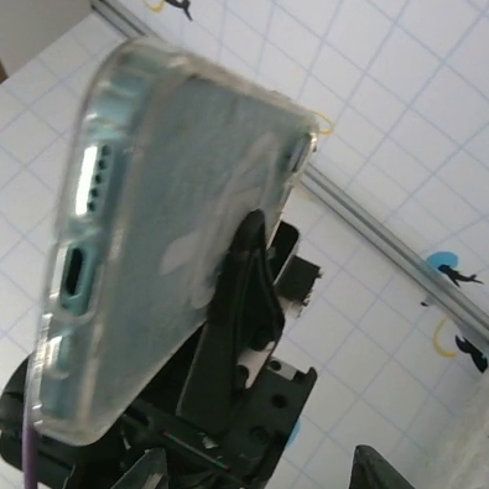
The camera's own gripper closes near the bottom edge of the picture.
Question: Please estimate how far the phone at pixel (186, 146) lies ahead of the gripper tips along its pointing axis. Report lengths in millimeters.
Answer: 19 millimeters

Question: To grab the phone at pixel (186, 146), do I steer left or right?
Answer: left

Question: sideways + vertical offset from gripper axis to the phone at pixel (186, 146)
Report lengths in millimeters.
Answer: 14 millimeters left, then 59 millimeters up

